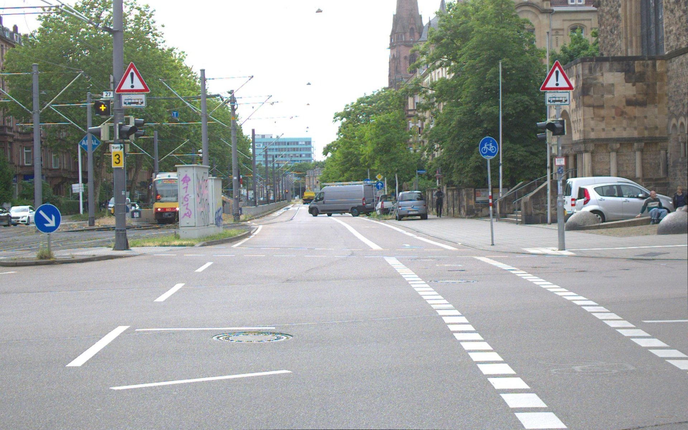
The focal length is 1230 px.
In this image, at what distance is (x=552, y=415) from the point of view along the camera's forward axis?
7974 millimetres

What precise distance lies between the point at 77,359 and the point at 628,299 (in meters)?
7.74

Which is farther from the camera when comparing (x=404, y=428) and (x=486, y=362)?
(x=486, y=362)

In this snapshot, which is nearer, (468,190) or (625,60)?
(625,60)

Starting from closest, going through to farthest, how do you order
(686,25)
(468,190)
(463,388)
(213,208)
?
(463,388)
(213,208)
(686,25)
(468,190)

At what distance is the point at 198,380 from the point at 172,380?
21 centimetres

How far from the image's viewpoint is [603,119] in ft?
169

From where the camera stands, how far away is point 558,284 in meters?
18.2

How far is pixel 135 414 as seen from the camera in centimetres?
815

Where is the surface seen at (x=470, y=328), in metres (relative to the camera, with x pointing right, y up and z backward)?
(1.34, -1.22, -12.76)

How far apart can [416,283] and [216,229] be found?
675 inches

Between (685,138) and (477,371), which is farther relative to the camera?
(685,138)

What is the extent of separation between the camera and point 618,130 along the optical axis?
51.4 meters

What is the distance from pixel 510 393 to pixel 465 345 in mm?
2633

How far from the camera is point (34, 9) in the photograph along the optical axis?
29299 millimetres

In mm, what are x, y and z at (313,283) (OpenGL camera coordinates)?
(-436, -1130, -19037)

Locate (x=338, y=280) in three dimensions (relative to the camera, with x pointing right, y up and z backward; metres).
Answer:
(-0.06, -1.12, -19.71)

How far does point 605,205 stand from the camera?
43520 mm

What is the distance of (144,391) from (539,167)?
5785cm

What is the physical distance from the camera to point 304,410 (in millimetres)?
8232

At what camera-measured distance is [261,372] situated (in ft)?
32.9

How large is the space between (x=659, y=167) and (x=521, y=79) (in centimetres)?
1637

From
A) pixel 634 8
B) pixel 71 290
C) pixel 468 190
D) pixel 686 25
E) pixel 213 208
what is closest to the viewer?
pixel 71 290
